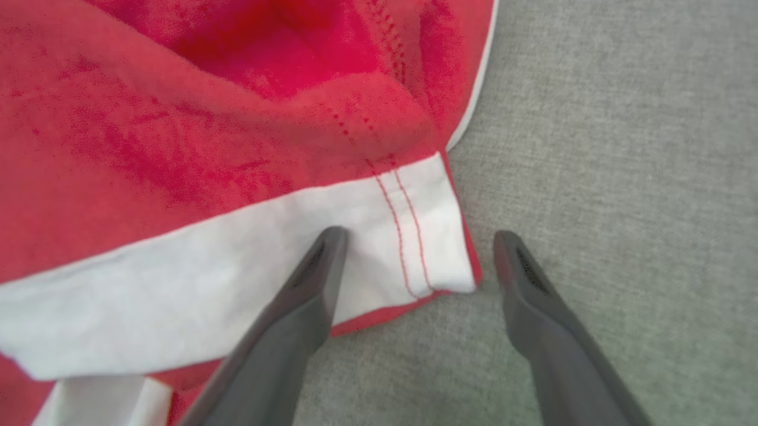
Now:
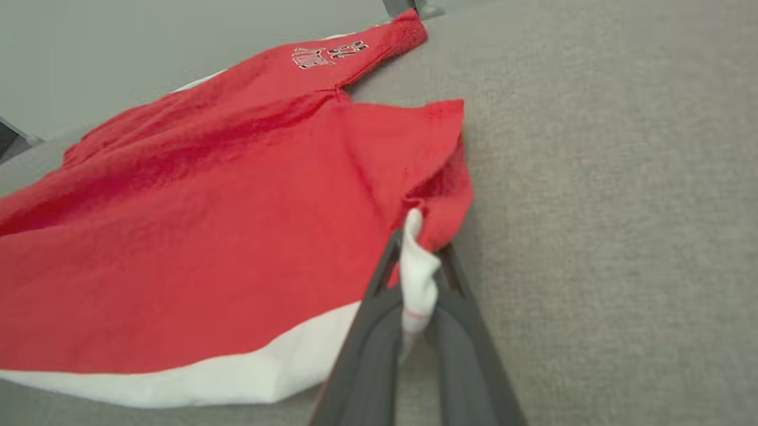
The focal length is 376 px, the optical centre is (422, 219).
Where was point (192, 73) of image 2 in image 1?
out of view
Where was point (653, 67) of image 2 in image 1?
out of view
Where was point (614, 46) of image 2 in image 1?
out of view
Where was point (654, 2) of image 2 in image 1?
out of view
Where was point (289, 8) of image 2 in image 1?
out of view
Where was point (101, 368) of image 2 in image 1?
out of view
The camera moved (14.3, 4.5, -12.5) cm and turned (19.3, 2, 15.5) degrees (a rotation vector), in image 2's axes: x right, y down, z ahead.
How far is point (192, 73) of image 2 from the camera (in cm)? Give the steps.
Match in image 1: out of view, so can't triangulate
Depth: about 68.7 cm
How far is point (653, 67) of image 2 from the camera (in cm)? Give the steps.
Match in image 1: out of view, so can't triangulate
Depth: about 18.9 cm
